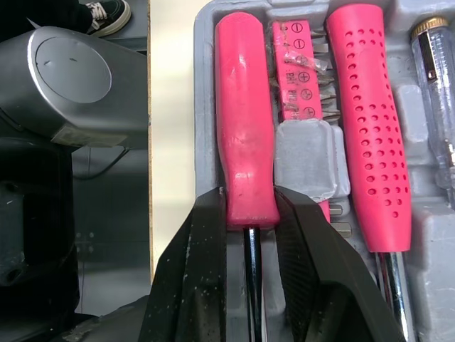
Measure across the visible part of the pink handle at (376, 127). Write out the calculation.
Physical size: about 2.0 cm
Edges: (345, 133), (399, 124)
Size in the image = sqrt((399 - 345)^2 + (133 - 124)^2) = 55 px
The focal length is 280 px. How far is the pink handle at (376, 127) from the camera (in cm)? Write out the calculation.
Distance = focal length * physical size / size in the image = 280 * 2.0 / 55 = 10.2 cm
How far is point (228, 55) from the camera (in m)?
0.102
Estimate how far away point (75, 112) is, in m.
0.201
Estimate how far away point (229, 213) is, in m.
0.088
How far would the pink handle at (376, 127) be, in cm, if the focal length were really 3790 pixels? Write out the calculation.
Distance = focal length * physical size / size in the image = 3790 * 2.0 / 55 = 137.8 cm
